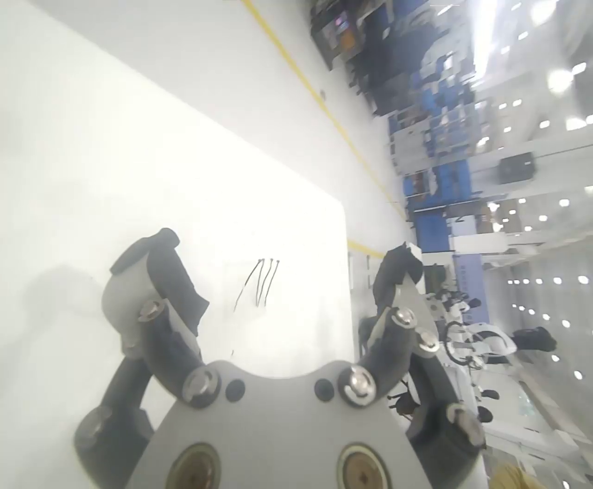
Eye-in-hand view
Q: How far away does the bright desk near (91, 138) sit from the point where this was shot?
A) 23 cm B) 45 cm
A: A
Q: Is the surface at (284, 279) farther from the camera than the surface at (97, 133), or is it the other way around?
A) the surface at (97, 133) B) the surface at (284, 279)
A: B
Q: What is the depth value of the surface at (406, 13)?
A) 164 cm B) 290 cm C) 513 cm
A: B
